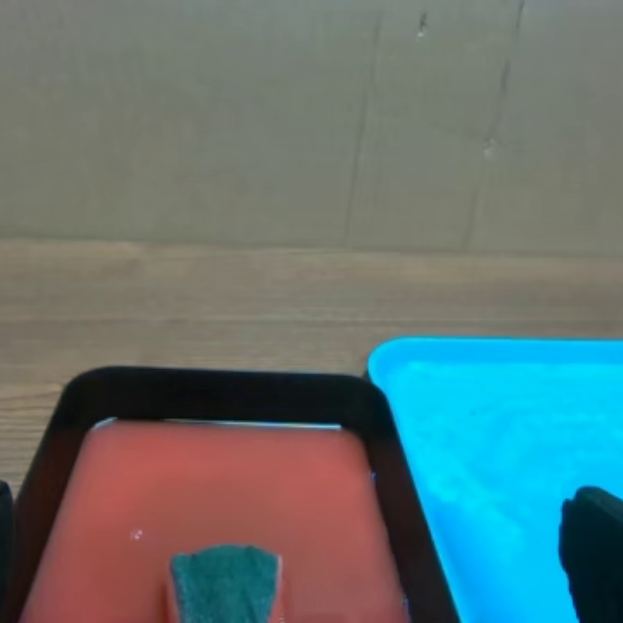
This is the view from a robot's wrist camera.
Along the gripper's pointing direction, would the tray at x=537, y=417 lie beyond a 52 centimetres advance? No.
How far to the side of the end effector does the tray at x=537, y=417 lie? Answer in centimeters. right 17.0
